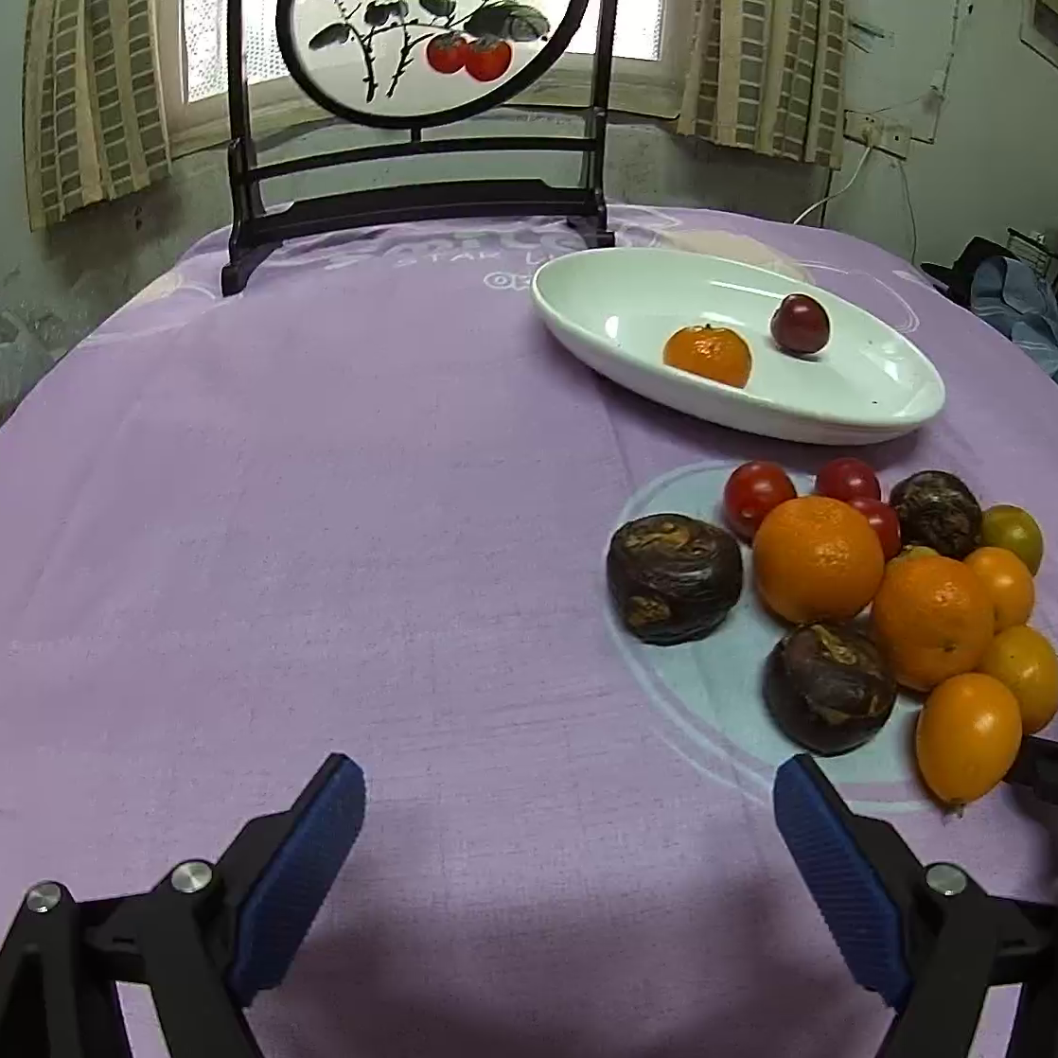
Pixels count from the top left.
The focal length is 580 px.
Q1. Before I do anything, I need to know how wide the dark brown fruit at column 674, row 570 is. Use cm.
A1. The dark brown fruit at column 674, row 570: about 4.3 centimeters.

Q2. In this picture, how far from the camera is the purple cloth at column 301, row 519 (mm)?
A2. Approximately 205 millimeters.

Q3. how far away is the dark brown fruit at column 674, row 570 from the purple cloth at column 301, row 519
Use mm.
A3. Just about 139 millimeters.

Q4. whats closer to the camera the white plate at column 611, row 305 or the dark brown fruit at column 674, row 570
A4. That's the dark brown fruit.

